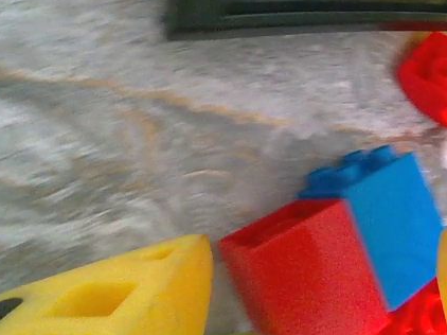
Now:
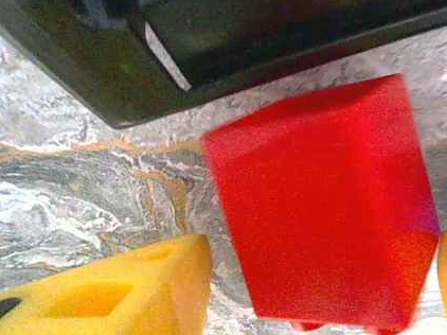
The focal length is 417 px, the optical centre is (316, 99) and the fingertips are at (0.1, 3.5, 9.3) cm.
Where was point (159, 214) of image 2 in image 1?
[129, 146]
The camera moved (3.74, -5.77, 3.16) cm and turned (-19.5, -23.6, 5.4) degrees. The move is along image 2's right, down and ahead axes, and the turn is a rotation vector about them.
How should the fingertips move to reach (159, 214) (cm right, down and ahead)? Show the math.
Match in image 1: (129, 146)
Lens distortion: small
Without the rotation = (129, 146) rotated by (19.5, 23.6, -5.4) degrees = (310, 11)
Shift in y = 11 - 214 = -203 px
Pixels from centre = 11 - 99 = -88 px
Depth = (focal length * move down - pixels from centre * move ahead) / shift = (417 * (-5.77) - (-88) * 3.16) / (-203) = (-2406.09 - (-278.08)) / (-203) = -2128.01 / (-203) = 10.5 cm
Right of the camera = (x - centre x) * depth / focal length = (159 - 316) * 10.5 / 417 = -4.0 cm
Down from the camera = (y - centre y) * depth / focal length = (214 - 99) * 10.5 / 417 = 2.9 cm
Offset = (right, down, depth) - fingertips = (-4.0, 2.9, 10.5) - (0.1, 3.5, 9.3) = (-4.1, -0.6, 1.2) cm
Would closing now pinch that exact spot? maybe
